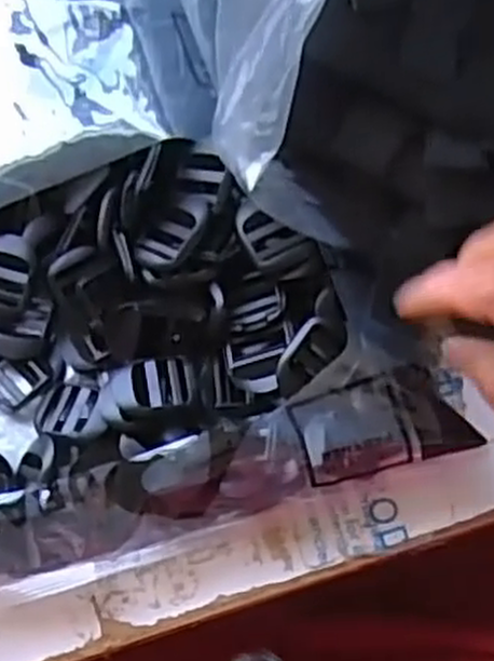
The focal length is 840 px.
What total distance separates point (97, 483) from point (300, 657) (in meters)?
0.177

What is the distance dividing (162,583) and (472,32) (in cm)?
27.4

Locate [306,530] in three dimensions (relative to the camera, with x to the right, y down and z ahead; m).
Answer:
(0.027, 0.091, 0.376)

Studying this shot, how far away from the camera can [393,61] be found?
1.287ft

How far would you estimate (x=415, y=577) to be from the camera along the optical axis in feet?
1.477

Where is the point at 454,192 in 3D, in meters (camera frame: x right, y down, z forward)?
(0.088, -0.056, 0.385)

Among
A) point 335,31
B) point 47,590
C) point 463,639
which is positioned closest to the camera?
point 47,590

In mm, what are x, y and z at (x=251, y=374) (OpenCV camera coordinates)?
(2, 20, 376)

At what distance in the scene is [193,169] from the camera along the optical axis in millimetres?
405

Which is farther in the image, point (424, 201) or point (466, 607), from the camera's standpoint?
point (466, 607)

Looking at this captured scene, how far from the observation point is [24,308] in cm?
40.2

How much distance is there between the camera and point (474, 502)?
37.9 centimetres

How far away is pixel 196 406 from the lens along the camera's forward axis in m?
0.376

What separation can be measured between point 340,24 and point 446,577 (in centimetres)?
27.4

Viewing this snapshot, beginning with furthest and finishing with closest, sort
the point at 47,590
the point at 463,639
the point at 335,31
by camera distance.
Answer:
the point at 463,639, the point at 335,31, the point at 47,590

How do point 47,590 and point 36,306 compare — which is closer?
point 47,590

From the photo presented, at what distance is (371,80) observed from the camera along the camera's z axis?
39.1cm

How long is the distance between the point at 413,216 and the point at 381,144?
3.4 centimetres

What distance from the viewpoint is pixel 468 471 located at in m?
0.384

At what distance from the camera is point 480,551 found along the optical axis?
0.443 metres

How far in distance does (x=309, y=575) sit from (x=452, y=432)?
0.088 meters

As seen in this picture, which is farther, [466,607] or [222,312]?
[466,607]

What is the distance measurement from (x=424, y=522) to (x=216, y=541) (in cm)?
9.4
